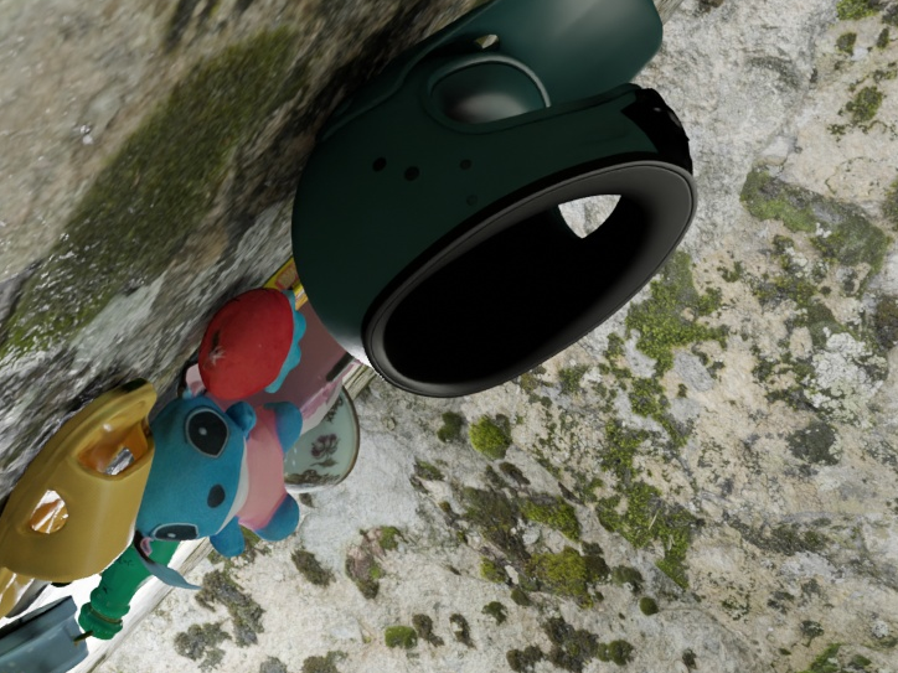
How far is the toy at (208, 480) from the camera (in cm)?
98.5
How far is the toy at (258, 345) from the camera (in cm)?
89.4
